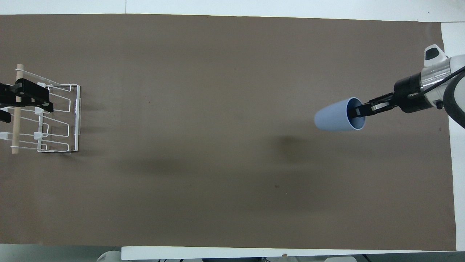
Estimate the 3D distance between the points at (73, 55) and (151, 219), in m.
0.636
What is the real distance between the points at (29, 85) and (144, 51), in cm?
47.2
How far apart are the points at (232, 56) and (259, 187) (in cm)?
46.7
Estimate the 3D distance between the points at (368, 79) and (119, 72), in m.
0.876
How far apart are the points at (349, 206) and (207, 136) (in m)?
0.535
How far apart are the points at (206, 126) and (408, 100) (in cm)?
57.2
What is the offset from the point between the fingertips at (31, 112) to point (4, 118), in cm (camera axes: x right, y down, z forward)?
-4.1, 1.3, -1.8
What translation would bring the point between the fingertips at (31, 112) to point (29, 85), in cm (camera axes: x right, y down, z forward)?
6.3, -4.5, -7.9
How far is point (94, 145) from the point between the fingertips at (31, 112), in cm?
32.3
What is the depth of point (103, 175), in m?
0.829
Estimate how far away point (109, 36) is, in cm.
87.6
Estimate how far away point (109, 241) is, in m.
0.810
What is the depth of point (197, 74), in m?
0.876
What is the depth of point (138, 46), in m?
0.878
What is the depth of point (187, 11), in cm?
88.8
